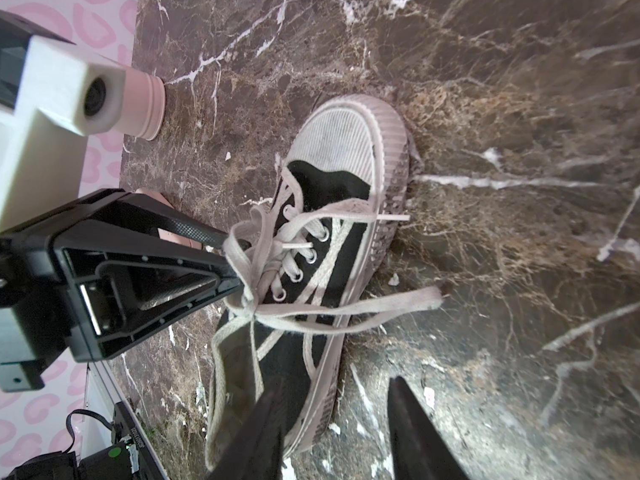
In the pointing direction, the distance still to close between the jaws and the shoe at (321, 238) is 0.092 m.
